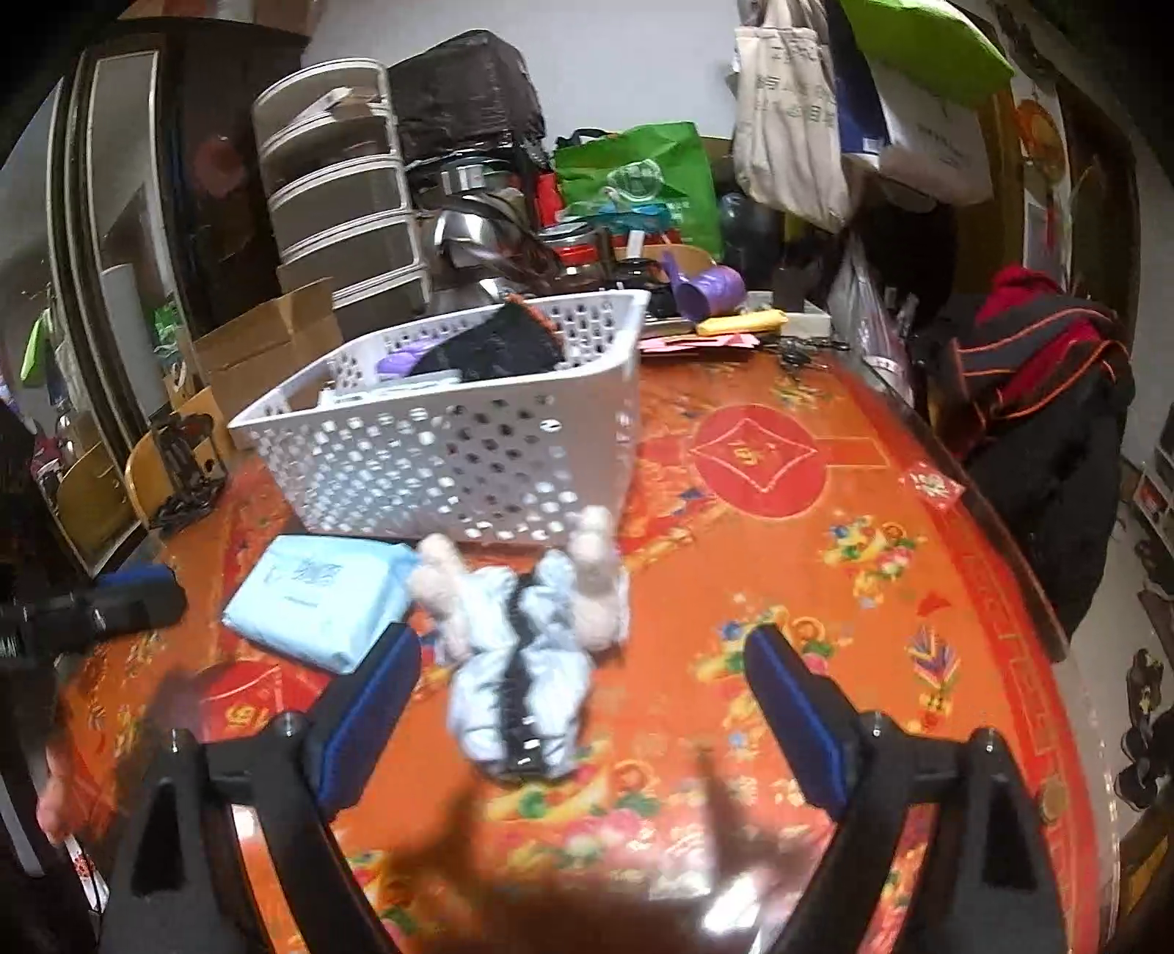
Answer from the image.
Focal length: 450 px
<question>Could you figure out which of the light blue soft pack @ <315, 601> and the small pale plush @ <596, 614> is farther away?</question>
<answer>the light blue soft pack</answer>
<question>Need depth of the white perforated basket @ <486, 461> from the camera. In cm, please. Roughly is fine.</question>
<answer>24 cm</answer>
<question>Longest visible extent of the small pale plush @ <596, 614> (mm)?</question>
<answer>66 mm</answer>
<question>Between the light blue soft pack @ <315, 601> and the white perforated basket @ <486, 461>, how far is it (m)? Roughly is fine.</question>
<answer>0.13 m</answer>
